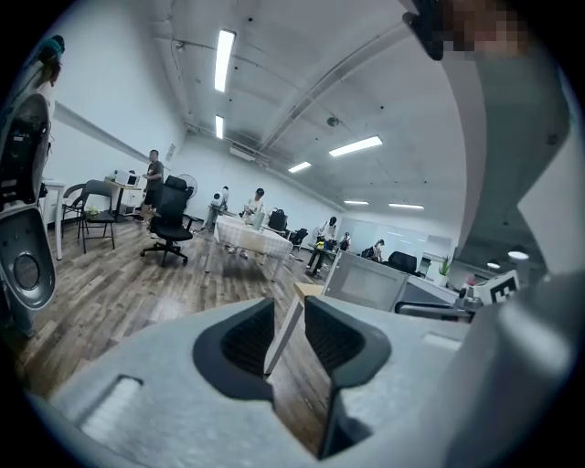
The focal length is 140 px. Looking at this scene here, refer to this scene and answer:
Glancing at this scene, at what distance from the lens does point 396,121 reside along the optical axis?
1816 millimetres

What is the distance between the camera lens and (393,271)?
20.72 inches

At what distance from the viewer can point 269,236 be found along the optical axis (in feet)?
6.641

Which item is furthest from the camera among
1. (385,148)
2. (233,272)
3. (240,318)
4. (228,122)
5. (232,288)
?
(228,122)

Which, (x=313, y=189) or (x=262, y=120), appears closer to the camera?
(x=262, y=120)

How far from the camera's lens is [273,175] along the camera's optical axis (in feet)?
16.639

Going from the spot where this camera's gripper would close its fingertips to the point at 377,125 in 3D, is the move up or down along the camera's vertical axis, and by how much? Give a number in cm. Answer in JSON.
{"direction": "up", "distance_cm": 224.2}

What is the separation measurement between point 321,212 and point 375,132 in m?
3.711

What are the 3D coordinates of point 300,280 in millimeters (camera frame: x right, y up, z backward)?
(157, -987, -2742)

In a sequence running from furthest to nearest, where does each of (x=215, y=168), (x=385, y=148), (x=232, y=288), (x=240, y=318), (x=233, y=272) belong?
(x=215, y=168)
(x=385, y=148)
(x=233, y=272)
(x=232, y=288)
(x=240, y=318)

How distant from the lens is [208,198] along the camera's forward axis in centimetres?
411.4

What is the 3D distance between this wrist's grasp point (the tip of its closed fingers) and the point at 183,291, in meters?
1.673

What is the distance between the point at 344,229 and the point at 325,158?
3.094m

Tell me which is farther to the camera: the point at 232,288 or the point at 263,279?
the point at 263,279

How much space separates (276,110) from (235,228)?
2862 millimetres

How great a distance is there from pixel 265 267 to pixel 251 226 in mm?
1008

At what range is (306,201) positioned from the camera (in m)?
5.603

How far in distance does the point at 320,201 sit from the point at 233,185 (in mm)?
3511

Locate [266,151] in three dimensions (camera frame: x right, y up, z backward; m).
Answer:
(-0.924, 2.868, -4.437)

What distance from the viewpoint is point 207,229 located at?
3701 millimetres

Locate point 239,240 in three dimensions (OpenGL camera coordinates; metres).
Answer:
(-0.706, -0.117, -1.784)

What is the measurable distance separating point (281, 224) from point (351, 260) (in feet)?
11.112

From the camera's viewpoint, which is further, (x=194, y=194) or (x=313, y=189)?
(x=313, y=189)

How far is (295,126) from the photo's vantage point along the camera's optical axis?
3081 mm

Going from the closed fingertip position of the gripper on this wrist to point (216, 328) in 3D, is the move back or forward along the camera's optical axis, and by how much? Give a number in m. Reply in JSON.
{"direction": "back", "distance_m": 0.055}

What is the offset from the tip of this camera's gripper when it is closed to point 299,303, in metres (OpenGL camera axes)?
(0.026, -0.308, -0.548)

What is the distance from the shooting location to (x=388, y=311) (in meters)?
0.528
